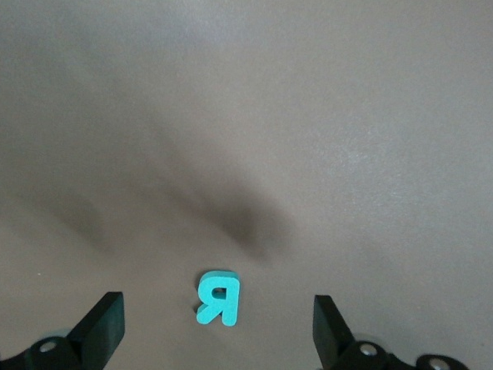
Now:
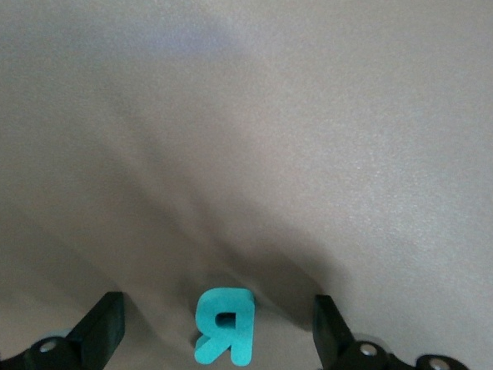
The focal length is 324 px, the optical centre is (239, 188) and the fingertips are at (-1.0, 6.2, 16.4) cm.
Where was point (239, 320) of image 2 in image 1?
[229, 294]
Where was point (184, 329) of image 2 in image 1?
[187, 298]
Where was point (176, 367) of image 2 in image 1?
[182, 326]
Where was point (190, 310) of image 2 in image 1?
[192, 283]
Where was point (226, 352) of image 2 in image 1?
[219, 316]
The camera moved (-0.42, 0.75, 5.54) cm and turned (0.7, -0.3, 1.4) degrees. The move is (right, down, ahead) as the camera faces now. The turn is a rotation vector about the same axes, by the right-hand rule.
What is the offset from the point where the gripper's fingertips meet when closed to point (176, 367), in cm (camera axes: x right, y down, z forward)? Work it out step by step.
Match in image 1: (182, 326)
Lens distortion: small
Without the rotation = (182, 326) rotated by (-0.7, 0.3, -1.4) degrees = (187, 332)
Disparity in y = 332 - 367 = -35 px
Pixels from centre = 332 - 188 = 144 px
Depth = (focal length * move down - pixels from centre * move ahead) / disparity = (324 * 0.75 - 144 * 5.54) / (-35) = (243 - 797.76) / (-35) = -554.76 / (-35) = 15.9 cm
Right of the camera = (x - centre x) * depth / focal length = (176 - 239) * 15.9 / 324 = -3.1 cm
Down from the camera = (y - centre y) * depth / focal length = (367 - 188) * 15.9 / 324 = 8.8 cm
Offset = (right, down, depth) - fingertips = (-3.1, 8.8, 15.9) - (-1.0, 6.2, 16.4) = (-2.1, 2.6, -0.5) cm
Between the fingers? no
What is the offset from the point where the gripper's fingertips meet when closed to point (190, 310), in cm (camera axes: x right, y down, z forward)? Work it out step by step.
Match in image 1: (192, 283)
Lens distortion: small
Without the rotation = (192, 283) rotated by (-0.7, 0.3, -1.4) degrees = (196, 288)
Disparity in y = 288 - 310 = -22 px
Pixels from centre = 288 - 188 = 100 px
Depth = (focal length * move down - pixels from centre * move ahead) / disparity = (324 * 0.75 - 100 * 5.54) / (-22) = (243 - 554) / (-22) = -311 / (-22) = 14.1 cm
Right of the camera = (x - centre x) * depth / focal length = (190 - 239) * 14.1 / 324 = -2.1 cm
Down from the camera = (y - centre y) * depth / focal length = (310 - 188) * 14.1 / 324 = 5.3 cm
Offset = (right, down, depth) - fingertips = (-2.1, 5.3, 14.1) - (-1.0, 6.2, 16.4) = (-1.1, -0.9, -2.3) cm
Between the fingers? maybe
